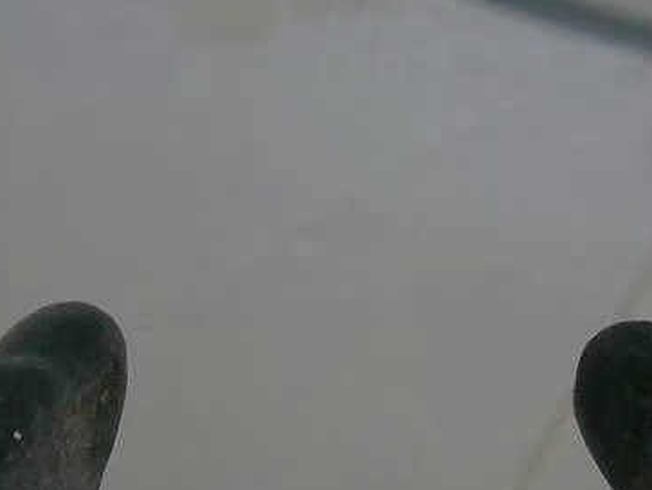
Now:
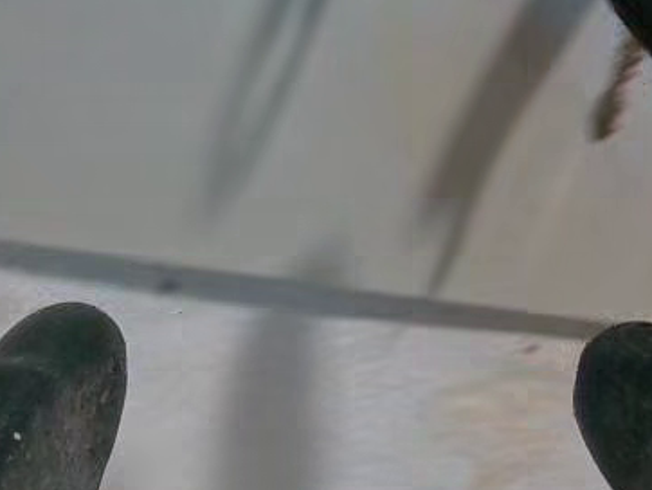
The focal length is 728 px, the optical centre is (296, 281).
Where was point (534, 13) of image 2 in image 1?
out of view
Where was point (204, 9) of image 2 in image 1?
out of view
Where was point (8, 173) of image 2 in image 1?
out of view
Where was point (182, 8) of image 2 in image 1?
out of view
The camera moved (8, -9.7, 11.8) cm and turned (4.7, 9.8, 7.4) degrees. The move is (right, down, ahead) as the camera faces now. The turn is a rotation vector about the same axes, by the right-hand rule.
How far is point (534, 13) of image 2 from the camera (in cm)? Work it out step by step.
In image 1: out of view, so can't triangulate
Estimated depth ~ 17.5 cm
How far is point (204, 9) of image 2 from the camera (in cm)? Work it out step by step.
In image 1: out of view, so can't triangulate
Estimated depth ~ 16.4 cm
